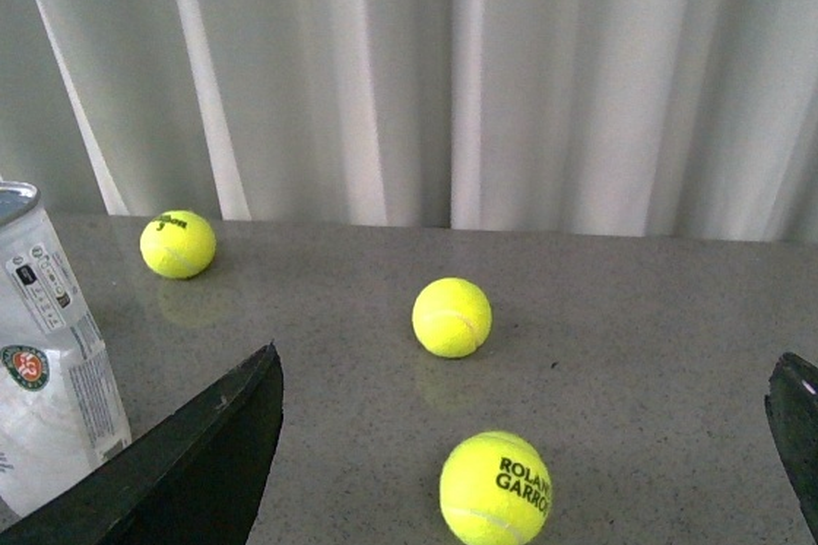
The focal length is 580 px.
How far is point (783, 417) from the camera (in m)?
0.095
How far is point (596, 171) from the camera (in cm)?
68.0
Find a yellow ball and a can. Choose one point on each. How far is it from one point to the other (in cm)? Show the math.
Yellow ball: pixel (494, 487), depth ≈ 32.5 cm
Can: pixel (63, 418), depth ≈ 31.7 cm
Difference across the image ≈ 24.1 cm
Depth difference = 32.5 − 31.7 = 0.8 cm
Straight-line distance = √(difference across the image² + depth difference²) = √(24.1² + 0.8²) = 24.1 cm
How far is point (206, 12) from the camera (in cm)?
56.7
